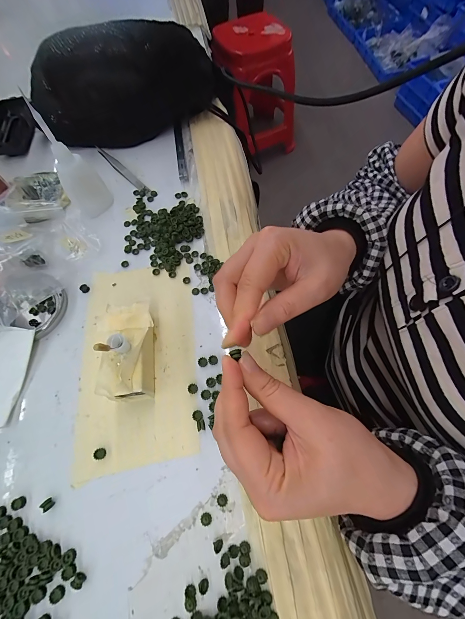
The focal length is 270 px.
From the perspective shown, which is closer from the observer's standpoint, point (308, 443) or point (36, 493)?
point (308, 443)

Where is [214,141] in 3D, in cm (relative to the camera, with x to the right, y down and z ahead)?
(-2.6, -23.4, 37.3)

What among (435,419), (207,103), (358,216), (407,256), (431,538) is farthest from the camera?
(207,103)

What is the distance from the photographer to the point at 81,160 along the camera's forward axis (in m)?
0.290

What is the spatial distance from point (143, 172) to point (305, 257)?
291mm

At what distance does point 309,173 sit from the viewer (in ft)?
5.376

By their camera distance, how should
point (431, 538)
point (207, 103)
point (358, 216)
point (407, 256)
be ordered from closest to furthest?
1. point (431, 538)
2. point (407, 256)
3. point (358, 216)
4. point (207, 103)

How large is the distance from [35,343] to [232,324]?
0.223 meters

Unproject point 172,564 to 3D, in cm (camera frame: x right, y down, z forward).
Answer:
(-4.4, 18.5, 19.4)

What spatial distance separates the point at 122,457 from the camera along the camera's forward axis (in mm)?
224

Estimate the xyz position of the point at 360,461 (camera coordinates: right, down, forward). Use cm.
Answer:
(6.9, 8.2, 14.4)

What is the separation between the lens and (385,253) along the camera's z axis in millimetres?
236

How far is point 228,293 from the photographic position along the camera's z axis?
0.609 ft

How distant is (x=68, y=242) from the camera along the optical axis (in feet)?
1.044

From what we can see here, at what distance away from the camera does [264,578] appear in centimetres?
18.5

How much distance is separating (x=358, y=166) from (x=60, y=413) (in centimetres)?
200.8

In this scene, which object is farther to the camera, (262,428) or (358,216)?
(358,216)

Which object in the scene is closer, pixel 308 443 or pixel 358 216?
pixel 308 443

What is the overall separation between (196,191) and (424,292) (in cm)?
27.4

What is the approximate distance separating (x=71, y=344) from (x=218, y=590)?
0.775 ft

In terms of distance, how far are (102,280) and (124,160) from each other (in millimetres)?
192

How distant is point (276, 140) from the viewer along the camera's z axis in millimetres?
1412

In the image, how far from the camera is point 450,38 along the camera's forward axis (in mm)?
1566
